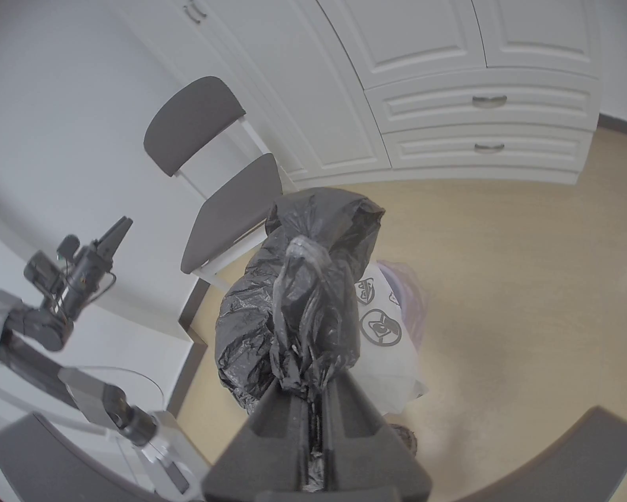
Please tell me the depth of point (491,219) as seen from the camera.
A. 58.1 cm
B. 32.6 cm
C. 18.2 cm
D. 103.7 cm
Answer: A
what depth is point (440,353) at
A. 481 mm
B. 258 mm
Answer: A
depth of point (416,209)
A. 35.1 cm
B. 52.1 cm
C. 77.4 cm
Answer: C
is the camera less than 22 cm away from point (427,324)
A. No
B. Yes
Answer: A
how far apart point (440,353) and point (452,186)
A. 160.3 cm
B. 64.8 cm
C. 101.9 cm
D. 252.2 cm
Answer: B
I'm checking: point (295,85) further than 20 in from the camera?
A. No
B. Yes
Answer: B
